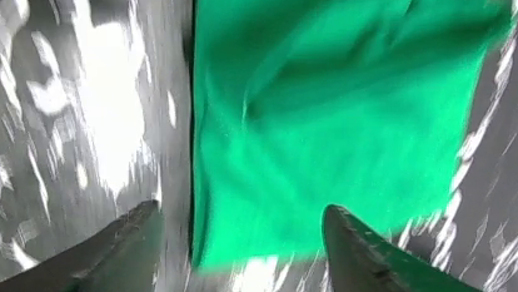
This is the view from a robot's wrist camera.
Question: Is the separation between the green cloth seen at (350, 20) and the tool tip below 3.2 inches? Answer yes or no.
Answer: No.

